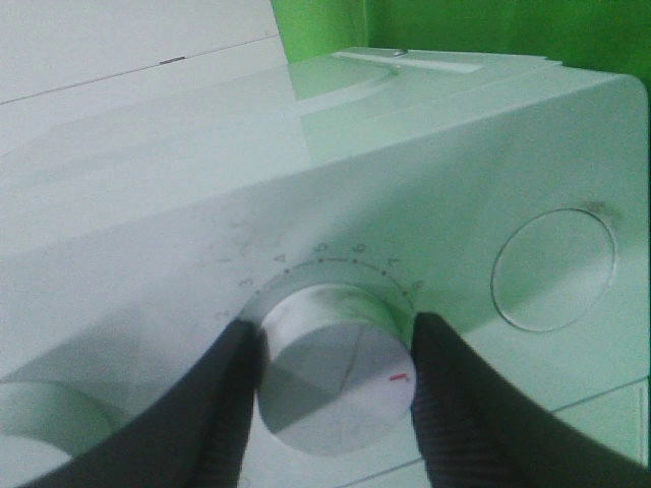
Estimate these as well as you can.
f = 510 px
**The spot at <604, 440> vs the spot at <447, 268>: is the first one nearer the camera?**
Nope.

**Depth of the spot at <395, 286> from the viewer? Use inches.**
4.9 inches.

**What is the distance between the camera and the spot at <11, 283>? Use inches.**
4.4 inches.

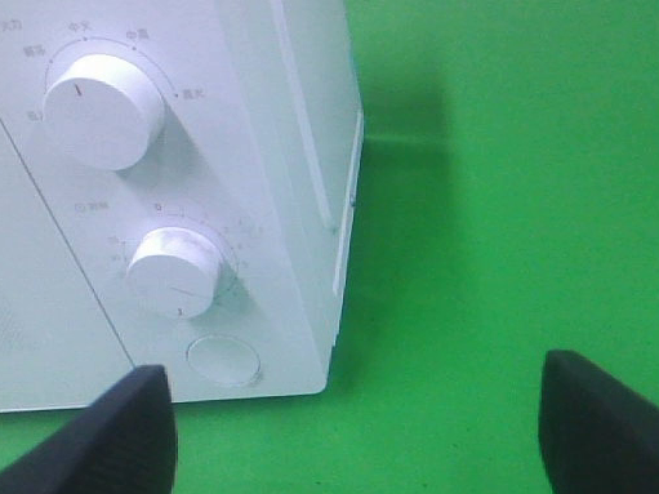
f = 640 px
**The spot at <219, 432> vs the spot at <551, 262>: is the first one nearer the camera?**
Yep.

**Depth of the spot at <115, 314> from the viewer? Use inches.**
11.8 inches.

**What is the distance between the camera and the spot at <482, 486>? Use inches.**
11.5 inches.

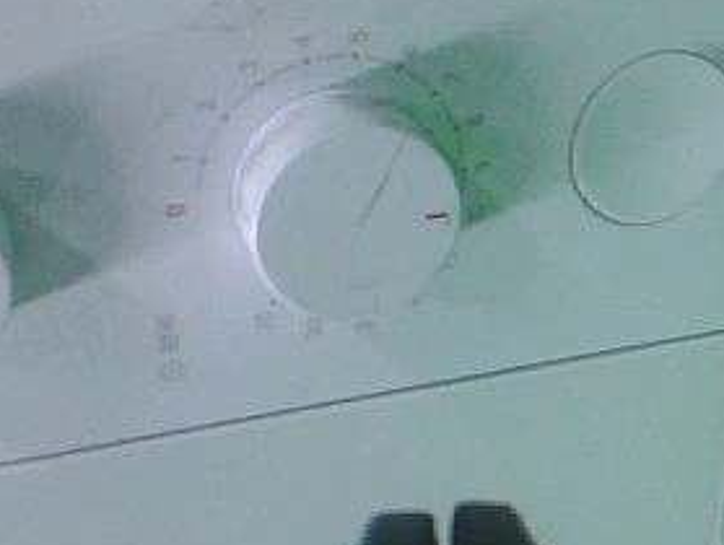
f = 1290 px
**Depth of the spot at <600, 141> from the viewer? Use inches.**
9.3 inches.

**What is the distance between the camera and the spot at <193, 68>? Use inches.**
8.4 inches.

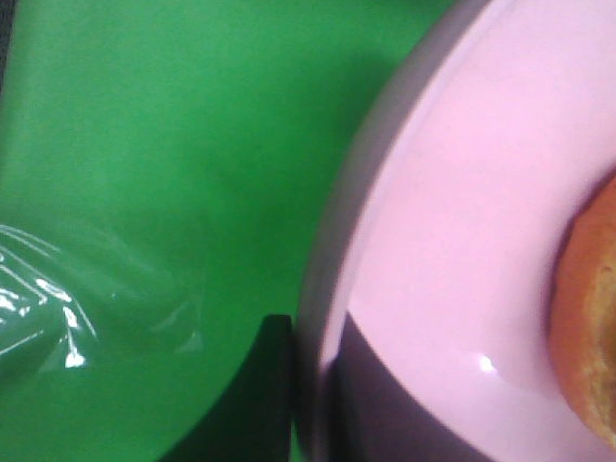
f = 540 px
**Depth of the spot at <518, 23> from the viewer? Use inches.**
4.3 inches.

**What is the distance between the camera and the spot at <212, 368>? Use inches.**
9.4 inches.

